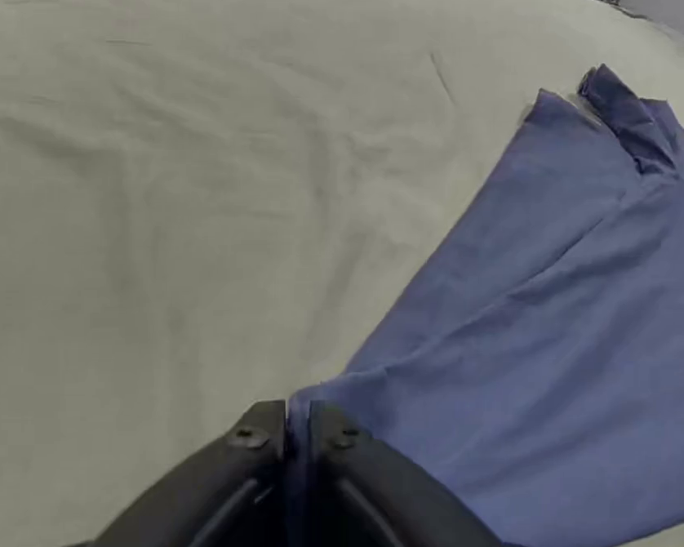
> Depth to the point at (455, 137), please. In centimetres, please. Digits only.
34.3
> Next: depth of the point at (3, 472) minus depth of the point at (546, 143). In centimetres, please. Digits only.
-20.9
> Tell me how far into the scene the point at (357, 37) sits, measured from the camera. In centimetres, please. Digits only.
44.3
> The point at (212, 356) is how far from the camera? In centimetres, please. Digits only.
19.9
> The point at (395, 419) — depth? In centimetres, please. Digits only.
16.5
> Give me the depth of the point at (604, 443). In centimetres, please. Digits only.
16.9
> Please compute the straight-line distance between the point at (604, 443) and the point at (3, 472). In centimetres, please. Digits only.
24.3
